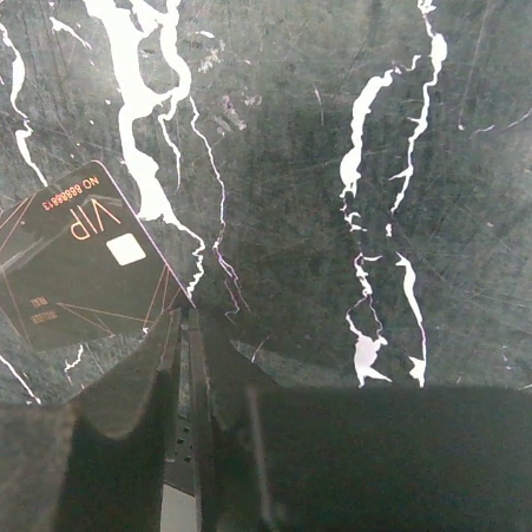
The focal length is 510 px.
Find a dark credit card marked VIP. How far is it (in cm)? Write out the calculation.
Position in the image: (66, 261)
Opposite edges: (23, 200), (110, 334)
Span in pixels = sqrt((110 - 23)^2 + (334 - 200)^2) = 160 px
Actual span ≈ 5.3 cm
Distance from the camera = focal length * actual span / span in pixels = 510 * 5.3 / 160 = 16.9 cm
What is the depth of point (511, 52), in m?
0.09
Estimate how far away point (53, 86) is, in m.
0.13
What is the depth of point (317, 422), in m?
0.04
